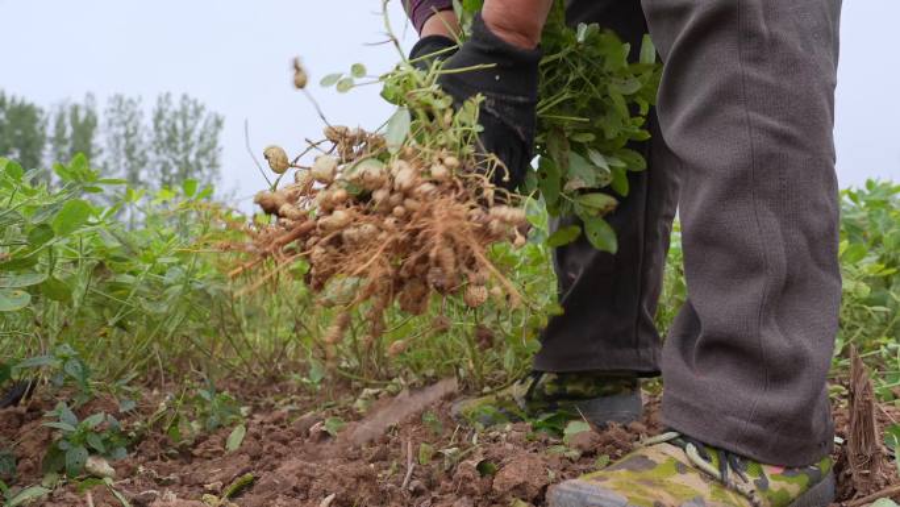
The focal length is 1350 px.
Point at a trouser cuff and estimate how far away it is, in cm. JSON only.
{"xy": [742, 433], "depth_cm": 141.5}
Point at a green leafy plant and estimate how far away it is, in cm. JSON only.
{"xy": [82, 440], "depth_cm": 162.8}
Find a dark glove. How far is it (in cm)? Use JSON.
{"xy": [499, 96], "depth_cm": 141.7}
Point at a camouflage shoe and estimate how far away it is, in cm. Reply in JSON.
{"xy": [558, 399], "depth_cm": 183.6}
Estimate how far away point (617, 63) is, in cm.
157.4
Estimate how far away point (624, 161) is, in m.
1.669
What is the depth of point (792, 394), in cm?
140.3
